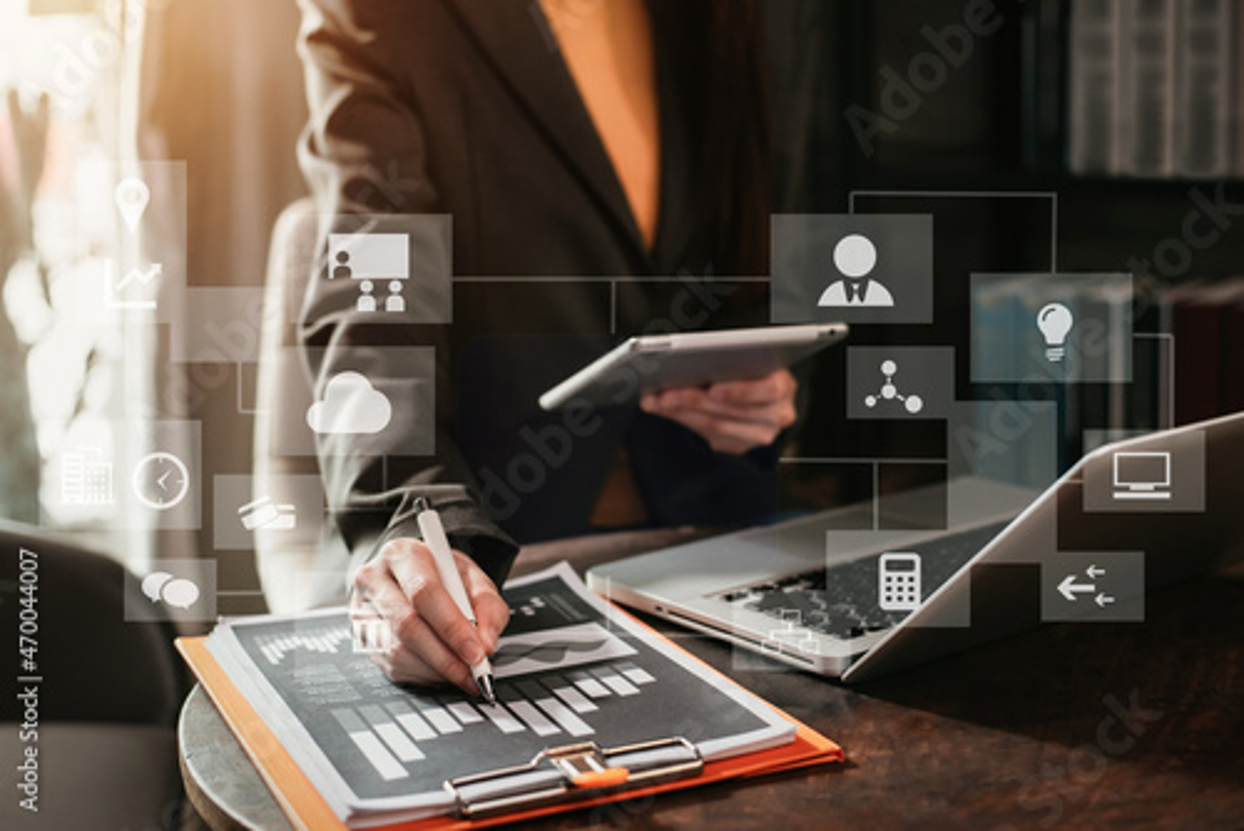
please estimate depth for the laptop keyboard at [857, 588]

The laptop keyboard at [857, 588] lies at roughly 106.5 cm from the camera.

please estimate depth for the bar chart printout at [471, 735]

The bar chart printout at [471, 735] lies at roughly 87.3 cm from the camera.

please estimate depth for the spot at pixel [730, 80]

The spot at pixel [730, 80] lies at roughly 151.1 cm from the camera.

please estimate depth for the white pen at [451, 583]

The white pen at [451, 583] lies at roughly 95.5 cm from the camera.

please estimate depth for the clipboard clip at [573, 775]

The clipboard clip at [573, 775] lies at roughly 83.0 cm from the camera.

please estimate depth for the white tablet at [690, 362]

The white tablet at [690, 362] lies at roughly 112.0 cm from the camera.

